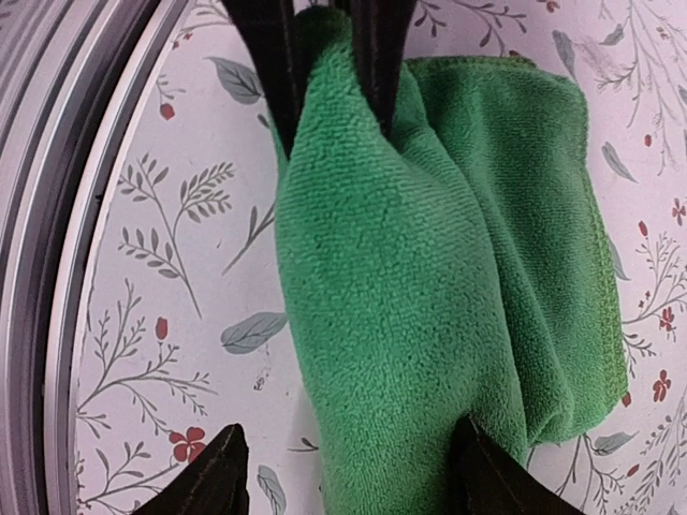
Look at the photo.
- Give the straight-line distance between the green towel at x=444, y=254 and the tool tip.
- 2 inches
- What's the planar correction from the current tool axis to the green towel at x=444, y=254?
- right 1 inch / up 2 inches
